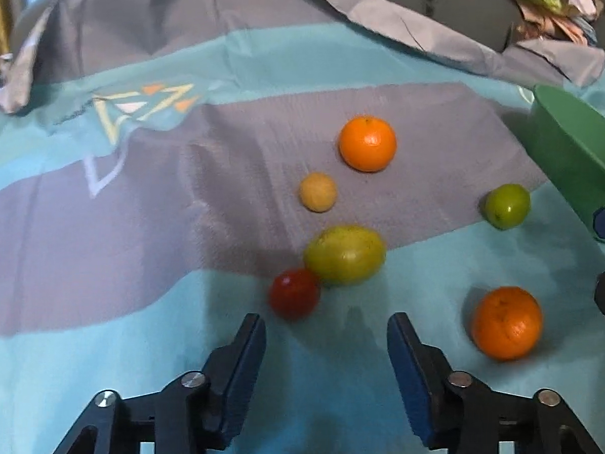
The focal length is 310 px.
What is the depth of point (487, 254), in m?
0.207
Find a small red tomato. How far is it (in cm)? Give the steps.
Pixel: (294, 291)
Edges: (269, 294), (320, 294)
Span in the image = 320 - 269 = 51 px
True span ≈ 2.7 cm
Distance from the camera = focal length * true span / span in the image = 310 * 2.7 / 51 = 16.4 cm
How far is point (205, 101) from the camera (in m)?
0.237
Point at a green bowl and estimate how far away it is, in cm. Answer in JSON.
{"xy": [581, 151], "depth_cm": 18.6}
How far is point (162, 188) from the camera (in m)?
0.187
